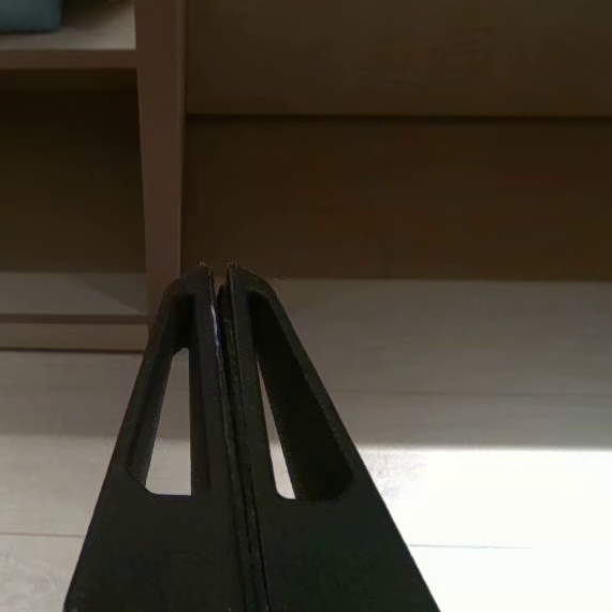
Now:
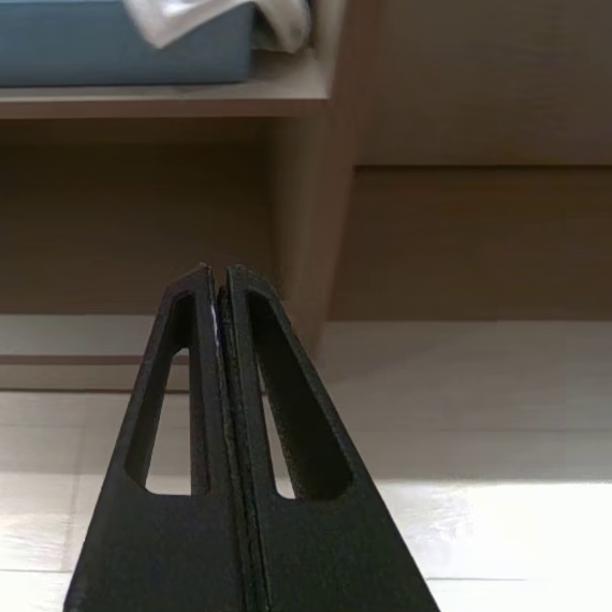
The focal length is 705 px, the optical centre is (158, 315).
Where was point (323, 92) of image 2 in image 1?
[133, 43]
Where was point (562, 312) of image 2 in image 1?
[451, 271]
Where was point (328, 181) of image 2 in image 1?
[154, 137]
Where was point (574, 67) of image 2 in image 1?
[487, 11]
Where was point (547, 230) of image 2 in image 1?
[451, 184]
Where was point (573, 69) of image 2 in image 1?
[486, 13]
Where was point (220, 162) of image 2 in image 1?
[117, 111]
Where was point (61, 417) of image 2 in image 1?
out of view
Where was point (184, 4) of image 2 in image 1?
out of view
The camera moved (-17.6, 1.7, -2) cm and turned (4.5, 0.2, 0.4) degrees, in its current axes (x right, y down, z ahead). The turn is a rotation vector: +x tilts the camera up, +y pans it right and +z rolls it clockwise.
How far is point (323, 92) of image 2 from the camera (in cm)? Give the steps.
In image 1: (133, 43)
Lens distortion: small
Without the rotation = (133, 43) rotated by (-4.5, -0.2, -0.4) degrees = (130, 105)
Shift in x = 130 − 323 = -193 px
Pixels from centre = 130 − 158 = -28 px
Depth = (focal length × move right − pixels from centre × move ahead) / shift = (705 × (-17.6) − (-28) × (-2)) / (-193) = (-12408 − 56) / (-193) = -12464 / (-193) = 64.6 cm
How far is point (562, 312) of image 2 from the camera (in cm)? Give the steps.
In image 1: (451, 271)
Lens distortion: small
Without the rotation = (451, 271) rotated by (-4.5, -0.2, -0.4) degrees = (447, 324)
Shift in x = 447 − 562 = -115 px
Pixels from centre = 447 − 158 = 289 px
Depth = (focal length × move right − pixels from centre × move ahead) / shift = (705 × (-17.6) − 289 × (-2)) / (-115) = (-12408 − (-578)) / (-115) = -11830 / (-115) = 102.9 cm
